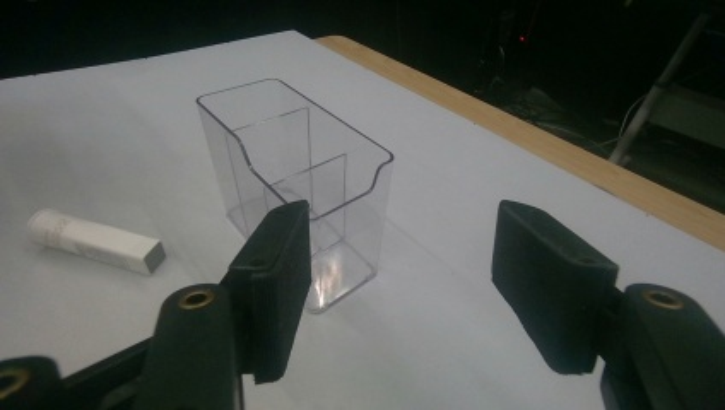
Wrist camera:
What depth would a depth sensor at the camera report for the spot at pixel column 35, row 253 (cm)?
26 cm
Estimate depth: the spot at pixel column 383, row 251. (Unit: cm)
29 cm
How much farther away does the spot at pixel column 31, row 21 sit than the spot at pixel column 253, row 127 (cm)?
29 cm
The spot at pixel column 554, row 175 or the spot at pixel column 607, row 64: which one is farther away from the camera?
the spot at pixel column 607, row 64
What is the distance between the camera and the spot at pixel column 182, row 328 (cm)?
6 cm
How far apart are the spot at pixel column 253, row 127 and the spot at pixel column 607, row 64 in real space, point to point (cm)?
186 cm
